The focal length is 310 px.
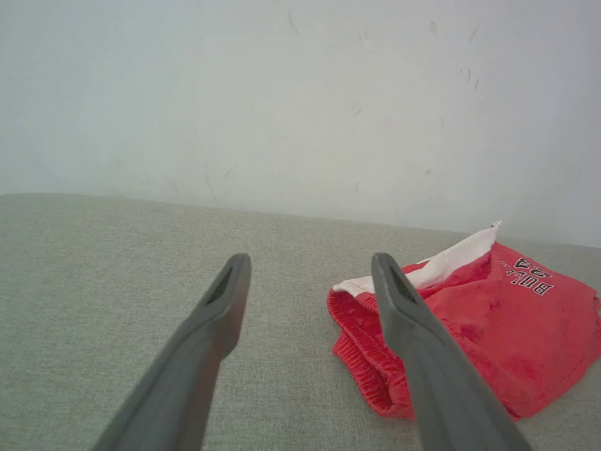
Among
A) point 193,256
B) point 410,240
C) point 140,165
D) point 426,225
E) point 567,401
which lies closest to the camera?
point 567,401

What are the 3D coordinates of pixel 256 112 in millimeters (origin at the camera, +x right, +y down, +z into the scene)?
(-66, -169, 461)

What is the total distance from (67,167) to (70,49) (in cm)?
18.8

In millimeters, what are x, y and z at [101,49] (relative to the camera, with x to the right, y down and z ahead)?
(-262, -232, 406)

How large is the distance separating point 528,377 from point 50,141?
0.652m

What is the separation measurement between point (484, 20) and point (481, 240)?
306 millimetres

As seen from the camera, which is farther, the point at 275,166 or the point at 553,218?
the point at 553,218

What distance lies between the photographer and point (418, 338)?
6.8 centimetres

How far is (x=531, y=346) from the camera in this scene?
0.710 ft

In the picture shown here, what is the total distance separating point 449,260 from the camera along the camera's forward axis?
1.011 feet

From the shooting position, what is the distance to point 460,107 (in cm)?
46.2

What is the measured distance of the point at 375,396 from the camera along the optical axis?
18.3 centimetres

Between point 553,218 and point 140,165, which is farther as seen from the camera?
point 553,218

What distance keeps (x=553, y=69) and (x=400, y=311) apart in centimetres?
56.9

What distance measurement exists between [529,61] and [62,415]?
638 millimetres

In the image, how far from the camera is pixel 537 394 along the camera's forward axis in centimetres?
18.8

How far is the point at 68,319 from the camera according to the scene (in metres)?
0.230

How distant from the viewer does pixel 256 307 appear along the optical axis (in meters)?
0.253

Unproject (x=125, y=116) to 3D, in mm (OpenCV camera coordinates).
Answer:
(-258, -161, 461)

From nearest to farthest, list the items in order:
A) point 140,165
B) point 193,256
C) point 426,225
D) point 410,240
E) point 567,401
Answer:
point 567,401 → point 193,256 → point 410,240 → point 140,165 → point 426,225

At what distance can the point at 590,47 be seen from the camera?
408 millimetres

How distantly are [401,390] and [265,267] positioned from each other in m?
0.169

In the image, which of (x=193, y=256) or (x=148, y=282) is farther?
(x=193, y=256)
